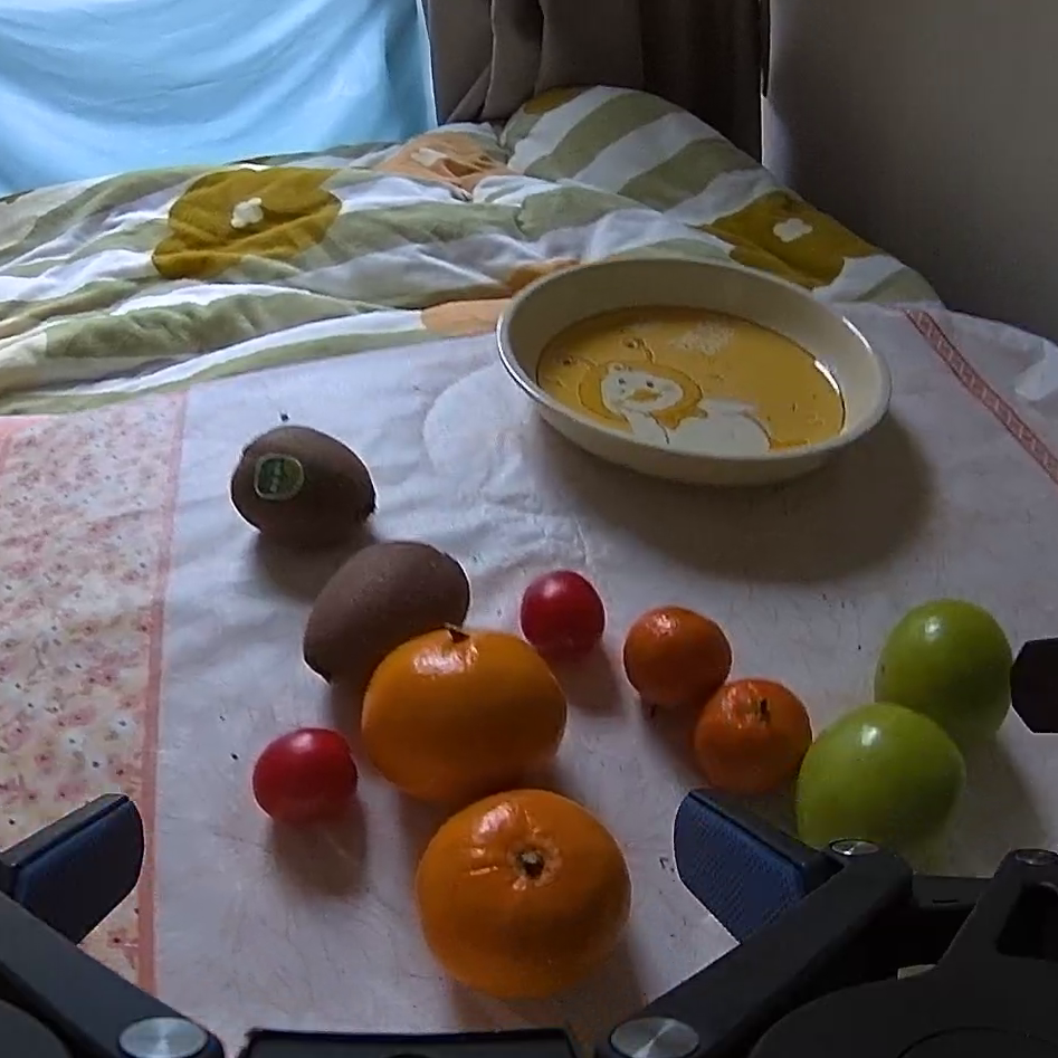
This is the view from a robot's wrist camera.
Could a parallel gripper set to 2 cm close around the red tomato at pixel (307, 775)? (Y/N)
N
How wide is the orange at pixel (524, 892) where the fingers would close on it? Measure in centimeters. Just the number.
5.6
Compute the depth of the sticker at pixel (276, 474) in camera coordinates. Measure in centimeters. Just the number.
33.3
